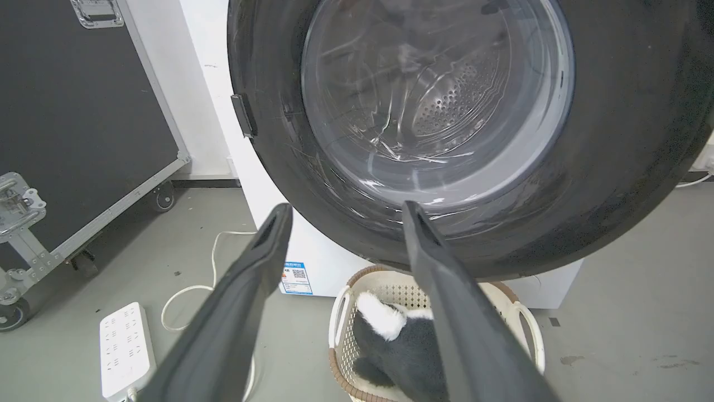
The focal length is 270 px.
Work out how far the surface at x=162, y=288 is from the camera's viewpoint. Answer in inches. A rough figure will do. 30 in
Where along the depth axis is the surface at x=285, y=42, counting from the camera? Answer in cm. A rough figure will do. 34 cm
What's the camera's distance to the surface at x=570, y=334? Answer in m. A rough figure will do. 0.52 m
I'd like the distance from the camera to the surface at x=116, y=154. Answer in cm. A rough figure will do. 84 cm
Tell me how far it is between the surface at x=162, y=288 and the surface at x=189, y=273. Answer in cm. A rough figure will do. 8 cm
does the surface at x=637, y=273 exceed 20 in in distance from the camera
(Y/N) Y
